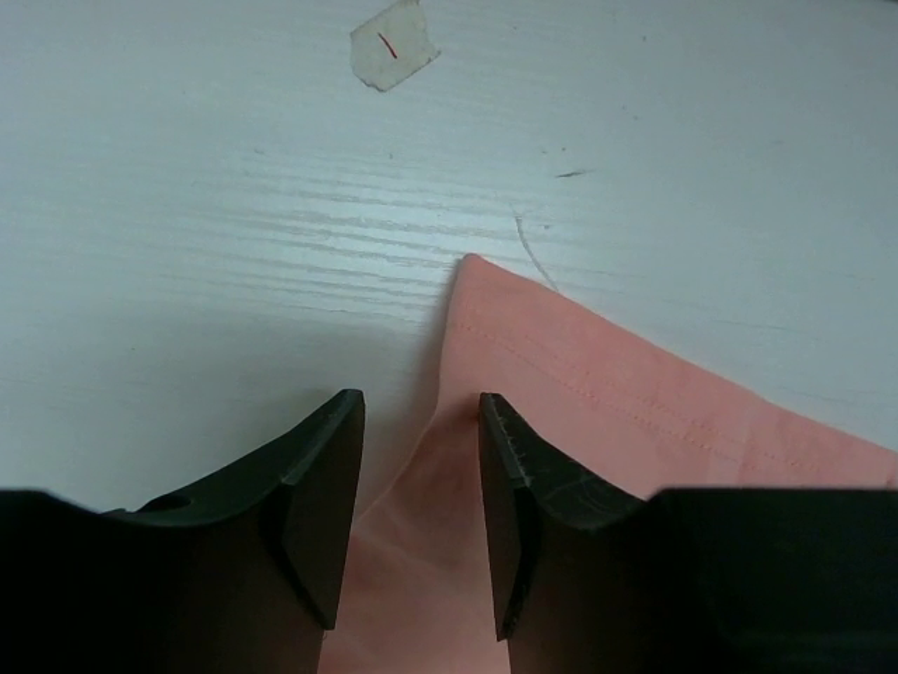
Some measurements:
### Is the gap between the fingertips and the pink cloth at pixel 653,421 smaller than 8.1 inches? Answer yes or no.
Yes.

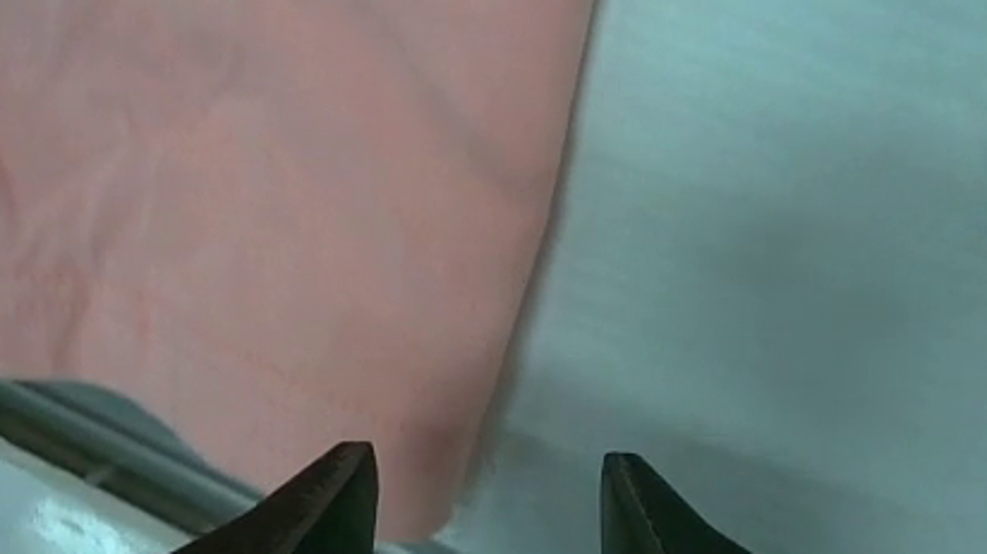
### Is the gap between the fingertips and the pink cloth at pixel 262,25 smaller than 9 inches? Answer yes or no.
Yes.

